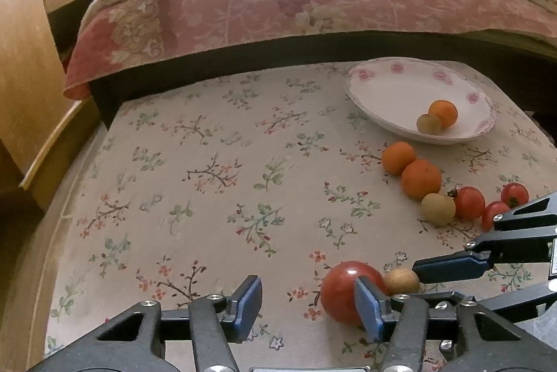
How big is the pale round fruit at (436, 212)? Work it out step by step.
Physical size: about 2.5 cm
Opposite edges: (433, 224), (441, 194)
Apparent size = sqrt((441 - 433)^2 + (224 - 194)^2) = 31 px
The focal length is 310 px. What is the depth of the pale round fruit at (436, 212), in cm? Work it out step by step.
Depth = focal length * physical size / apparent size = 310 * 2.5 / 31 = 25.0 cm
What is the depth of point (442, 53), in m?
0.428
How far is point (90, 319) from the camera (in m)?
0.182
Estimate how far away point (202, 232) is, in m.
0.240
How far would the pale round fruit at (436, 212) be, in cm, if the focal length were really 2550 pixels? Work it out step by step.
Depth = focal length * physical size / apparent size = 2550 * 2.5 / 31 = 205.6 cm
